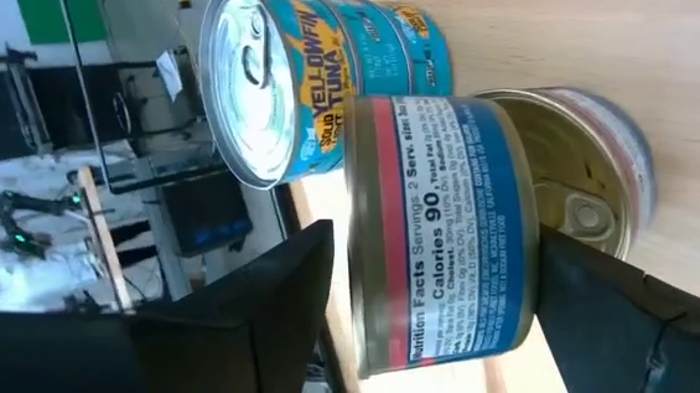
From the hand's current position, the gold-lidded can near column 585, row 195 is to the right.
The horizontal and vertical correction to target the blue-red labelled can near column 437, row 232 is 0.0 in right and 0.5 in up.
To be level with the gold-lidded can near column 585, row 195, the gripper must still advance 0.8 in.
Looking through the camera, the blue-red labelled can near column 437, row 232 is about 3.5 in away.
